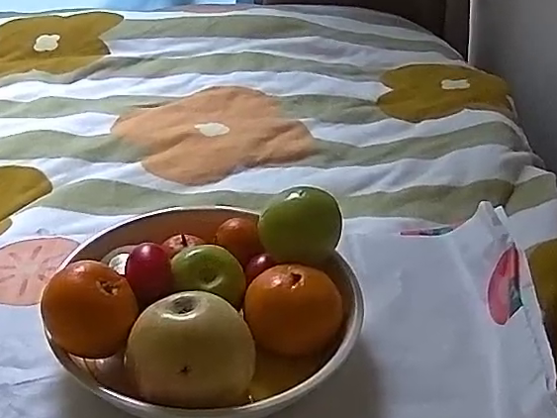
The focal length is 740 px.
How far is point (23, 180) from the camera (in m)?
0.984
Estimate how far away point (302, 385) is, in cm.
39.9
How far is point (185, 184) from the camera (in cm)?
97.1
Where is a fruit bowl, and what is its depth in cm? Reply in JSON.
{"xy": [281, 380], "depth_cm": 43.6}
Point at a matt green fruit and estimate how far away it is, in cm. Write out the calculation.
Position in the image: (304, 225)
Edge pixels: (258, 226), (341, 226)
Size in pixels = 341 - 258 = 83 px
Physical size ~ 5.4 cm
Distance = focal length * physical size / size in pixels = 740 * 5.4 / 83 = 48.1 cm
